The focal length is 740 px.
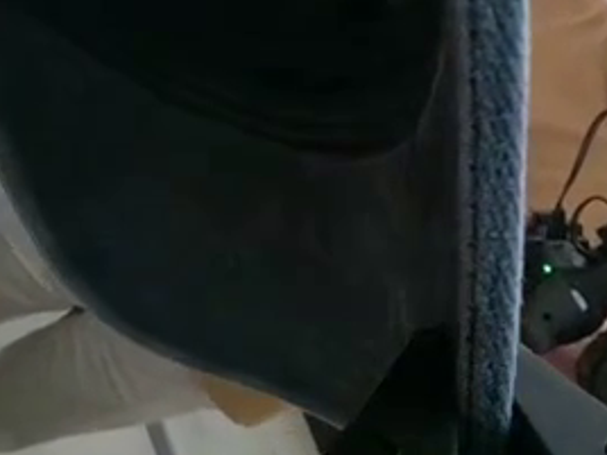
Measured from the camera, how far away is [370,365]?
0.135 m

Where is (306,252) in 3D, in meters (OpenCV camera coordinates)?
(0.001, 0.005, 0.143)

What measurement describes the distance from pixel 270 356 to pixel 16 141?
0.073 m

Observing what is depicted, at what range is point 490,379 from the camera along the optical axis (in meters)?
0.080

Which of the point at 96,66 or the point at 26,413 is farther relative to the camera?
the point at 26,413

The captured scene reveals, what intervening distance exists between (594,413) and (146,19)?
120mm

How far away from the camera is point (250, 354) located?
0.155 metres

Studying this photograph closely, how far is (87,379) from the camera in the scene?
3.385ft

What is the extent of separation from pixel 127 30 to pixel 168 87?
0.58 inches

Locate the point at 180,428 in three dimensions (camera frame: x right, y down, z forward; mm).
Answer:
(-381, 636, 2372)

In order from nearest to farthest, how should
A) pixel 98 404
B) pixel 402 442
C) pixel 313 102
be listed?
pixel 402 442, pixel 313 102, pixel 98 404

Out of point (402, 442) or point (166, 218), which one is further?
point (166, 218)

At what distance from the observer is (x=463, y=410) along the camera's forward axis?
0.262 ft

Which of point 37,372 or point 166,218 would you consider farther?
point 37,372

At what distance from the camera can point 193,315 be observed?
0.160 m

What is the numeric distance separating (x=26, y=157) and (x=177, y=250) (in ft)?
0.131

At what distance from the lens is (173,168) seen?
0.158 meters

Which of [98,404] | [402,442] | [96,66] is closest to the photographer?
[402,442]

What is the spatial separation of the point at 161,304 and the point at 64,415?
0.999 meters

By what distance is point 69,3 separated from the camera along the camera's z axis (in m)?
0.160

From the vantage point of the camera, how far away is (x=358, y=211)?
0.130 m

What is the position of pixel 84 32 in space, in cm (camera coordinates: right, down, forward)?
(-4.5, -4.1, 16.1)

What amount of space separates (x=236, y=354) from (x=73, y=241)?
0.145ft
